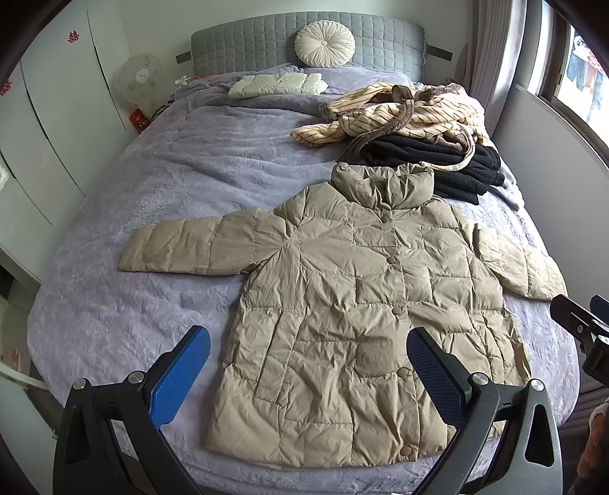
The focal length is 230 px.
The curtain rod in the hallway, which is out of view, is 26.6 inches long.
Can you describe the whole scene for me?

A beige quilted jacket lies on a bed with a greyish-purple cover, with a pile of striped and black fabric behind it. The bed has a padded grey headboard with a round pleated cushion against it, and there are white cabinets on the left and a window on the right. Black gripper jaws with blue pads show at the bottom of the view.

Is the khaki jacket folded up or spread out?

Spread out flat

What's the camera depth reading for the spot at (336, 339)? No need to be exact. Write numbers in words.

thirty-five centimetres

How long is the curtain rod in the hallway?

26.6 inches

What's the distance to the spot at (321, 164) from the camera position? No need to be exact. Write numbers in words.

sixty-four centimetres

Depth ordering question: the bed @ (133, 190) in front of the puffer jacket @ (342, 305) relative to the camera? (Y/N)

N

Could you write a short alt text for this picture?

A robot's grippers reach toward a bed with clothes laid out on it.

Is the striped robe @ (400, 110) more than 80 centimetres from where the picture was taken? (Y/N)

N

